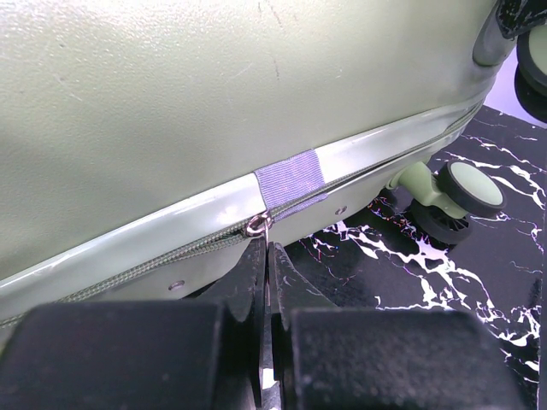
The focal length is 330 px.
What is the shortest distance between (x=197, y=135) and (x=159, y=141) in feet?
0.040

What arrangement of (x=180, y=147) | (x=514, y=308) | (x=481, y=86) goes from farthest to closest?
1. (x=514, y=308)
2. (x=481, y=86)
3. (x=180, y=147)

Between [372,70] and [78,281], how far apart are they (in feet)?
0.447

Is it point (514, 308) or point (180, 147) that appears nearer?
point (180, 147)

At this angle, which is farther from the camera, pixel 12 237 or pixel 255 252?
pixel 255 252

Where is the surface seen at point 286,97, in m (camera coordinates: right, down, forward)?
(0.004, -0.039, 0.117)

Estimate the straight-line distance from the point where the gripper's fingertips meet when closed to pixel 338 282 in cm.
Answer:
12.7

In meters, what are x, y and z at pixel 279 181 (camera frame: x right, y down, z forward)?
(0.002, -0.011, 0.140)

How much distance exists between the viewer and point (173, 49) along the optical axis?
9.0 cm

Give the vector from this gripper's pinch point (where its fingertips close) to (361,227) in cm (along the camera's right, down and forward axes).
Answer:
(7.7, -0.2, 14.0)

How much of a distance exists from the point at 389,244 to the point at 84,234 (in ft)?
0.776

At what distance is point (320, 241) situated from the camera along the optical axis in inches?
10.93

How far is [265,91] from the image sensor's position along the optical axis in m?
0.112

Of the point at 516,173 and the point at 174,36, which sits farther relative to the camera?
the point at 516,173

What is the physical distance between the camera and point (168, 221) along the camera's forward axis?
125 millimetres

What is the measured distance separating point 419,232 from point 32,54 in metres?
0.290

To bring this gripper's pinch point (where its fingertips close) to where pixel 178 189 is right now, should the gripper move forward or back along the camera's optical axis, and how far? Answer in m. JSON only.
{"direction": "back", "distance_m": 0.028}

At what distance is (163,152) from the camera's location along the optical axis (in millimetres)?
108

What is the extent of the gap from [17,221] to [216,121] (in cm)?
6.7

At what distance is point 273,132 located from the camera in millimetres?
125

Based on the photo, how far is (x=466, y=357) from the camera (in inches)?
1.23

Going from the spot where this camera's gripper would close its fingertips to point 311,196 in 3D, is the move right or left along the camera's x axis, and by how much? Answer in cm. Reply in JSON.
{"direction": "right", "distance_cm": 1.9}

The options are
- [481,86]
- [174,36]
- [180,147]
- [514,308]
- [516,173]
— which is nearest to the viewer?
[174,36]

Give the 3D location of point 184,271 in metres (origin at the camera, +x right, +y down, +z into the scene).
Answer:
(-0.047, 0.033, 0.174)

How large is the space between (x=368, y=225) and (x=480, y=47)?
0.555ft

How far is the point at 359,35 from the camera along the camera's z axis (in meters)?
0.116

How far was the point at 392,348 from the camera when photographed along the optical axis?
1.34 inches
